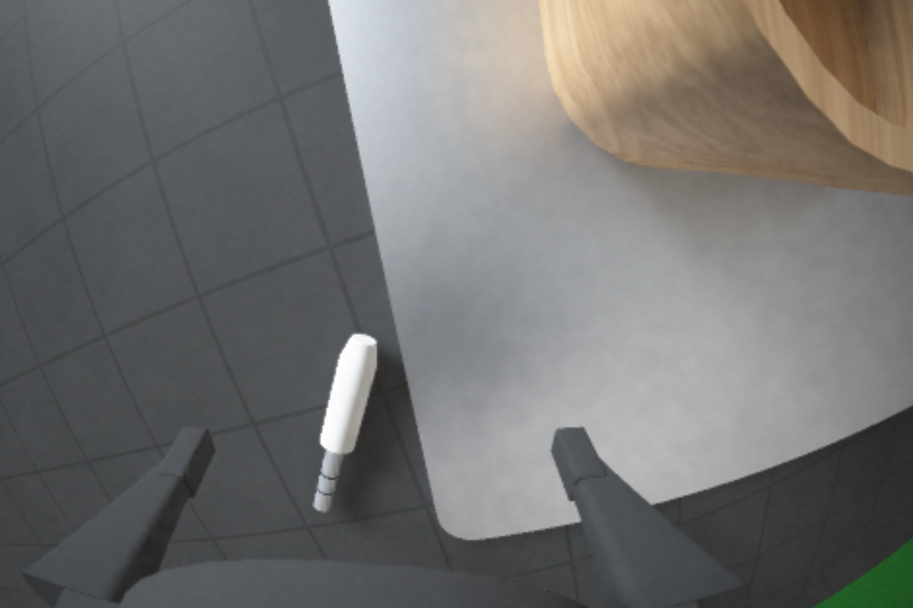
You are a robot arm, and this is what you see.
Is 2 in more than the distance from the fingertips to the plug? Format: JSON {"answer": true}
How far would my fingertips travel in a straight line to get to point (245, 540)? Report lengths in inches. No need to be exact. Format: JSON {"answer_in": 4}
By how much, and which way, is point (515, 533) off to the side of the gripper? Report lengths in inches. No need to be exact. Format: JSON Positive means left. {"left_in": -2}
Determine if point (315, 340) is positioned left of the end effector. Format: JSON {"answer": true}
